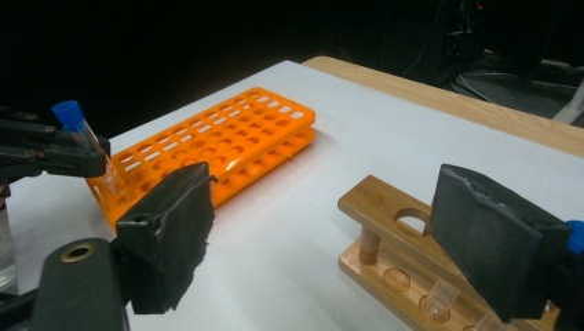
[request] Depth to the spot at pixel column 221, row 113, please.
(1) 0.383 meters
(2) 0.544 meters
(3) 1.095 meters
(4) 0.771 meters
[reply] (1)
[request] Depth to the spot at pixel column 508, row 253, please.
(1) 0.136 meters
(2) 0.032 meters
(3) 0.015 meters
(4) 0.066 meters
[reply] (4)
[request] distance from the spot at pixel column 221, row 173 to the spot at pixel column 353, row 15?
(1) 3.076 meters
(2) 2.100 meters
(3) 1.433 meters
[reply] (3)
[request] What's the distance from my viewpoint to the spot at pixel column 532, row 19?
(1) 0.442 meters
(2) 0.775 meters
(3) 1.358 meters
[reply] (3)
[request] Which is farther out, the spot at pixel column 181, row 128 or the spot at pixel column 221, row 173?
(1) the spot at pixel column 221, row 173
(2) the spot at pixel column 181, row 128
[reply] (2)
[request] Checking: how far is the spot at pixel column 94, row 229 from my camera right now?
(1) 0.321 meters
(2) 0.109 meters
(3) 0.064 meters
(4) 0.187 meters
[reply] (1)
